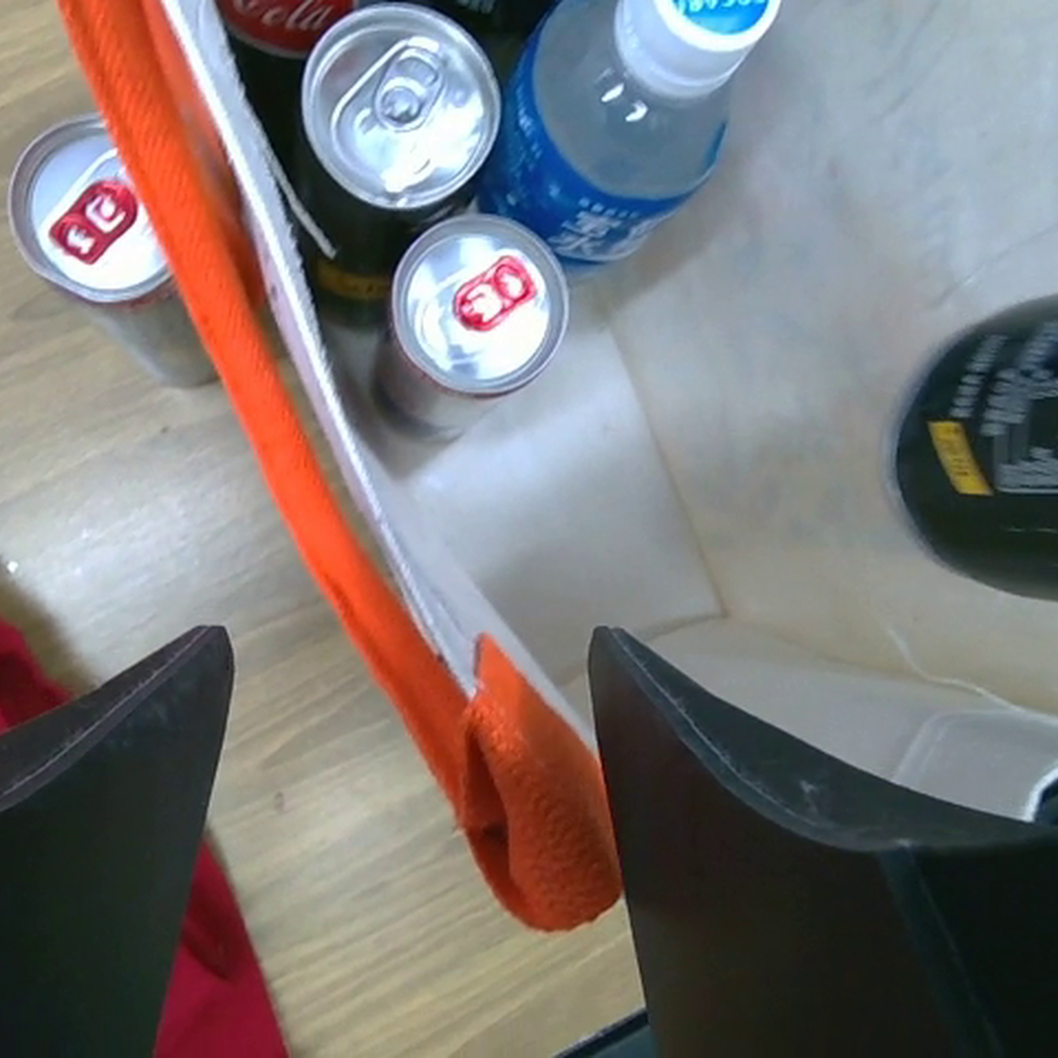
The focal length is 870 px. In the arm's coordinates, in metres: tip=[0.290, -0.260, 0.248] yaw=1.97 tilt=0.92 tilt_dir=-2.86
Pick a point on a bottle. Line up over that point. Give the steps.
Bottle: at (622, 82)
Where the gripper would land: (350, 602)
Gap right in the picture ≈ 0.056 m
Gap up in the picture ≈ 0.130 m
Picture right, in the arm's axes = (cos(yaw), sin(yaw)) = (cos(1.97), sin(1.97)) = (-0.389, 0.921)
Picture up, in the arm's axes = (-sin(yaw), cos(yaw)) = (-0.921, -0.389)
Move = gap right × picture right + gap up × picture up = 0.056 × (-0.389, 0.921) + 0.130 × (-0.921, -0.389) = (-0.142, 0.001) m
Target = tip + move = (0.290, -0.260) + (-0.142, 0.001) = (0.148, -0.259) m
Distance to move = √((-0.142)² + 0.001²) = 0.142 m
Lined up already (within 0.02 m)? 0.142 ≥ 0.02, so no
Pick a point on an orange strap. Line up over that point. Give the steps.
Orange strap: at (519, 776)
Where the gripper would land: (350, 602)
Gap right in the picture ≈ 0.015 m
Gap up in the picture ≈ -0.017 m
Picture right, in the arm's axes = (cos(yaw), sin(yaw)) = (cos(1.97), sin(1.97)) = (-0.389, 0.921)
Picture up, in the arm's axes = (-sin(yaw), cos(yaw)) = (-0.921, -0.389)
Move = gap right × picture right + gap up × picture up = 0.015 × (-0.389, 0.921) + (-0.017) × (-0.921, -0.389) = (0.010, 0.020) m
Target = tip + move = (0.290, -0.260) + (0.010, 0.020) = (0.300, -0.240) m
Distance to move = √(0.010² + 0.020²) = 0.022 m
Lined up already (within 0.02 m)? 0.022 ≥ 0.02, so no
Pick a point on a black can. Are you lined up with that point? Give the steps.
Black can: at (1019, 441)
Where the gripper would land: (350, 602)
Gap right in the picture ≈ 0.093 m
Gap up in the picture ≈ 0.033 m
Picture right, in the arm's axes = (cos(yaw), sin(yaw)) = (cos(1.97), sin(1.97)) = (-0.389, 0.921)
Picture up, in the arm's axes = (-sin(yaw), cos(yaw)) = (-0.921, -0.389)
Move = gap right × picture right + gap up × picture up = 0.093 × (-0.389, 0.921) + 0.033 × (-0.921, -0.389) = (-0.067, 0.073) m
Target = tip + move = (0.290, -0.260) + (-0.067, 0.073) = (0.223, -0.187) m
Distance to move = √((-0.067)² + 0.073²) = 0.099 m
Lined up (within 0.02 m)? 0.099 ≥ 0.02, so no
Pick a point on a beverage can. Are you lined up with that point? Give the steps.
Beverage can: at (479, 307)
Where the gripper would land: (350, 602)
Gap right in the picture ≈ 0.031 m
Gap up in the picture ≈ 0.090 m
Picture right, in the arm's axes = (cos(yaw), sin(yaw)) = (cos(1.97), sin(1.97)) = (-0.389, 0.921)
Picture up, in the arm's axes = (-sin(yaw), cos(yaw)) = (-0.921, -0.389)
Move = gap right × picture right + gap up × picture up = 0.031 × (-0.389, 0.921) + 0.090 × (-0.921, -0.389) = (-0.095, -0.006) m
Target = tip + move = (0.290, -0.260) + (-0.095, -0.006) = (0.195, -0.266) m
Distance to move = √((-0.095)² + (-0.006)²) = 0.095 m
Lined up (within 0.02 m)? 0.095 ≥ 0.02, so no
